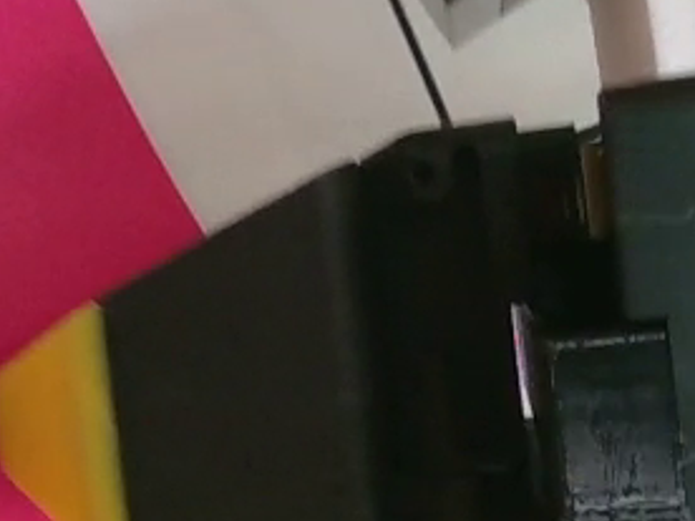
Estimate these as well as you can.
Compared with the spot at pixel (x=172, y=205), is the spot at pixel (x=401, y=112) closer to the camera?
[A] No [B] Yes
A

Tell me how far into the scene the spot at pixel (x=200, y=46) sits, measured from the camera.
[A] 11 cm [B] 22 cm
B

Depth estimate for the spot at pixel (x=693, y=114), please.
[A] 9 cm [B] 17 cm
A

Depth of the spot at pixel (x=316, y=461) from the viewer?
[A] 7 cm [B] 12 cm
B

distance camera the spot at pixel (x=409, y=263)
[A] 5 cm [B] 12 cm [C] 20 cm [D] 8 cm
B

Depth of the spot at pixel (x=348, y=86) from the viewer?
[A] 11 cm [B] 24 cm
B

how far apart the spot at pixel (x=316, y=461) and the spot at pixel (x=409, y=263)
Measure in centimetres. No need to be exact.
3 cm

